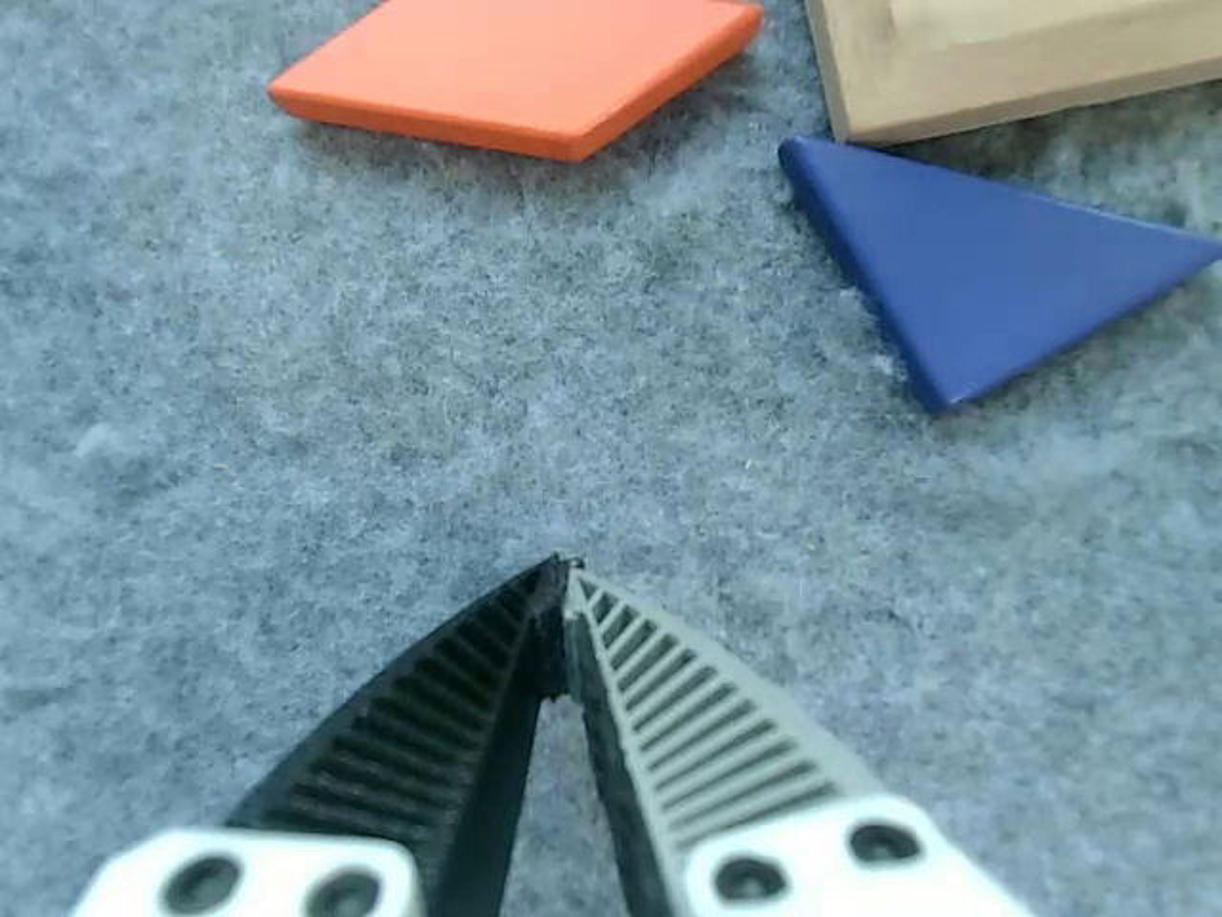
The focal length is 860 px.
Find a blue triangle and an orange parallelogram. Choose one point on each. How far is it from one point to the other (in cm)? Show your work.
Blue triangle: pixel (993, 260), depth: about 12.0 cm
Orange parallelogram: pixel (514, 67), depth: about 12.6 cm
Gap in the image plane: about 7.3 cm
Depth gap = 12.6 - 12.0 = 0.6 cm
Total distance = sqrt(gap in the image plane^2 + depth gap^2) = sqrt(7.3^2 + 0.6^2) = 7.3 cm
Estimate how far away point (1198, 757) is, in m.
0.122
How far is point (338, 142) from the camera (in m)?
0.137
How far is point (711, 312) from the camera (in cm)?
13.1
